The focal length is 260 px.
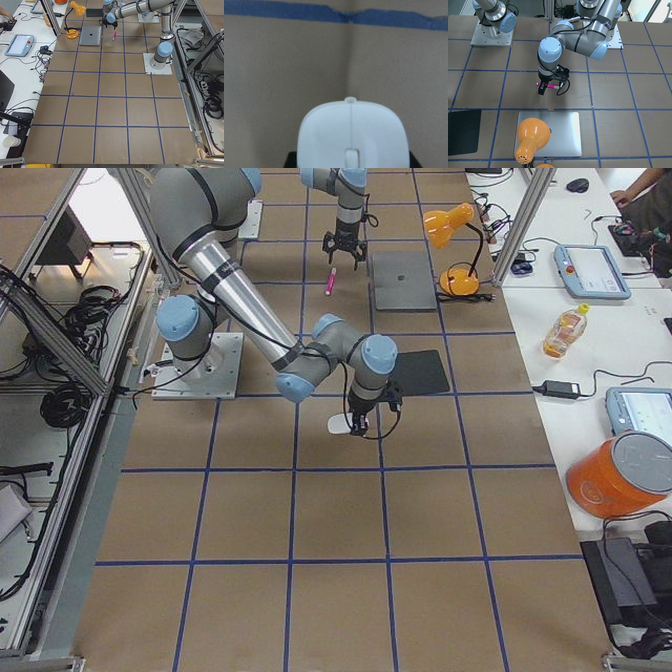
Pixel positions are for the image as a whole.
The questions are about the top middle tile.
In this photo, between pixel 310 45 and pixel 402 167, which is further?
pixel 310 45

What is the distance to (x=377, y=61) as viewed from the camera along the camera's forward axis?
6.56 inches

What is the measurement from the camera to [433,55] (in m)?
0.17

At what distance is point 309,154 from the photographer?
12.7 cm

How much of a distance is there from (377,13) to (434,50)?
0.146 ft

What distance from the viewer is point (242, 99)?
17.3cm

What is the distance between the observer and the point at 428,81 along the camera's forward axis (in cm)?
17.2

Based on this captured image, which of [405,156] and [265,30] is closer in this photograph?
[405,156]

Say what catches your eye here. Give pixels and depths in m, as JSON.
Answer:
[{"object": "mouse", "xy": [351, 155], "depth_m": 0.126}]

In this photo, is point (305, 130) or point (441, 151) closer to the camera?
point (305, 130)

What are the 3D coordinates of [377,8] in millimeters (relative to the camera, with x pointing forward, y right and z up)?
(155, 25, 46)

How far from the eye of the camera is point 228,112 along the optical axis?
176 mm

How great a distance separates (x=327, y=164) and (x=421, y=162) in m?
0.10

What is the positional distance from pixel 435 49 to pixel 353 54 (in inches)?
2.07

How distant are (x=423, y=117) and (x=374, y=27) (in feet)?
0.24

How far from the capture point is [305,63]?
0.544 feet

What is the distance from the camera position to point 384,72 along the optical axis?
17.0cm

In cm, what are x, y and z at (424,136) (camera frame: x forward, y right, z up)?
(18.7, 6.3, -3.7)
